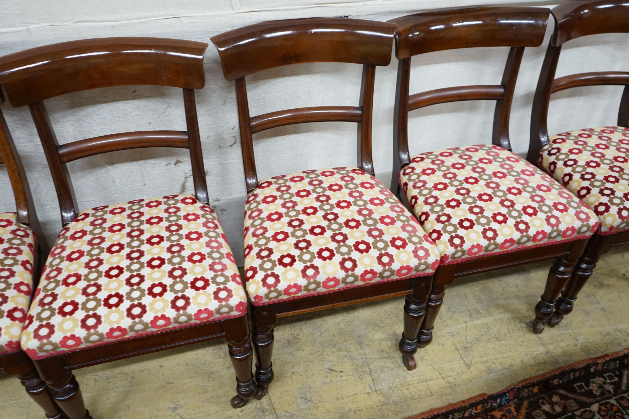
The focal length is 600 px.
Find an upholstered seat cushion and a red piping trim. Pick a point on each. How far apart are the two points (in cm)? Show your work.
Upholstered seat cushion: pixel (133, 276), depth ≈ 128.5 cm
Red piping trim: pixel (134, 336), depth ≈ 124.5 cm
Offset across the image ≈ 12.2 cm
Depth offset = 128.5 - 124.5 = 4.0 cm
Total distance = sqrt(offset across the image^2 + depth offset^2) = sqrt(12.2^2 + 4.0^2) = 12.8 cm
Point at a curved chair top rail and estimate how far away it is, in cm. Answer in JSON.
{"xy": [303, 44], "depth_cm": 142.4}
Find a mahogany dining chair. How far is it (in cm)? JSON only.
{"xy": [322, 203], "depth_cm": 145.5}
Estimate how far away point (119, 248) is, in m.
1.344
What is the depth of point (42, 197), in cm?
162.2
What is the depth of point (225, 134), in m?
1.639
